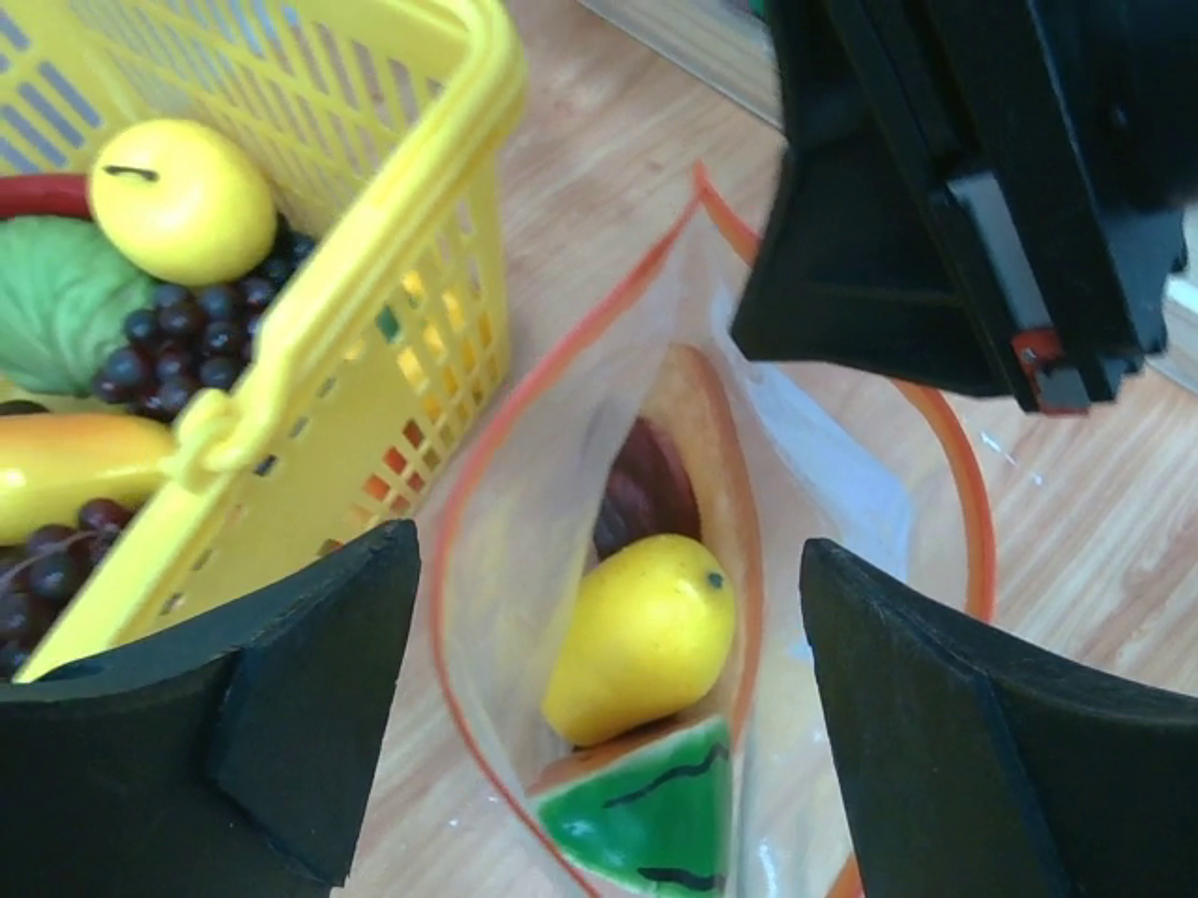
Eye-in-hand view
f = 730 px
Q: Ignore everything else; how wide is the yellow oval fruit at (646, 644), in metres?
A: 0.061 meters
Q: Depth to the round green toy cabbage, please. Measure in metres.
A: 0.356 meters
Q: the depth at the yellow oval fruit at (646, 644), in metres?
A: 0.274 meters
